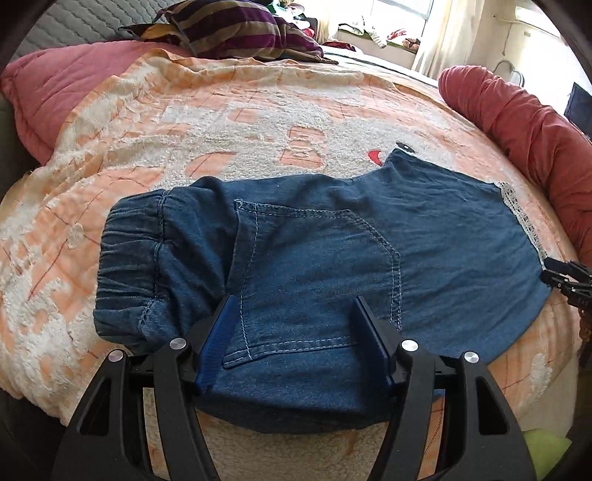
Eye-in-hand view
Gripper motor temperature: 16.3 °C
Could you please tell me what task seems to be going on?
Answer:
A piece of clothing seems to be being handled, perhaps folded or laid flat, on a bed.
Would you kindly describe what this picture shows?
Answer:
A blue denim garment with a gathered waistband lies on a fuzzy orange and cream blanket, with black gripper jaws in front of it and pillows or bedding around it.
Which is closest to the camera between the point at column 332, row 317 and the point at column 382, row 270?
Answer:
the point at column 332, row 317
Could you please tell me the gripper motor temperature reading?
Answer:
The gripper motor temperature is 16.3 °C.
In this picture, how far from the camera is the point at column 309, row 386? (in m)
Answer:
0.086m
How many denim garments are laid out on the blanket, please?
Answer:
There is one denim garment on the blanket.
